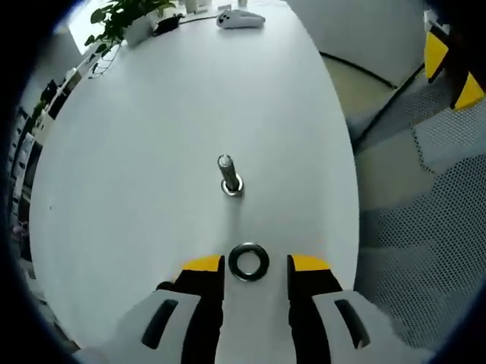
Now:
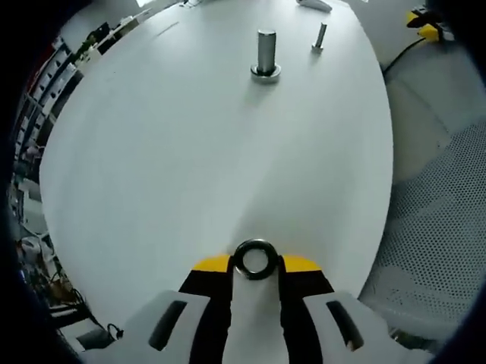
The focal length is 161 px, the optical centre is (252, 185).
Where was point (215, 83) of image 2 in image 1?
[137, 293]
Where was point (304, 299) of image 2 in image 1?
on the gripper
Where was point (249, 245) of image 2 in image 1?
moved
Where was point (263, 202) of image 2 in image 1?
out of view
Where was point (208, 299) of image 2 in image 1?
on the gripper
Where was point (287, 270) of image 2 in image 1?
on the gripper
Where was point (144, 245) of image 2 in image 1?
out of view
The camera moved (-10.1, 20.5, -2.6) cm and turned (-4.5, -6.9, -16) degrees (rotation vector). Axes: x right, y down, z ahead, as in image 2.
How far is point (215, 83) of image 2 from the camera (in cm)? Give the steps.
In image 1: (137, 293)
Lens distortion: too large to triangulate
Estimated depth: about 17.0 cm
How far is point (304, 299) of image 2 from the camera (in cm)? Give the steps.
In image 1: it moves with the camera, so can't triangulate
Estimated depth: about 5.6 cm
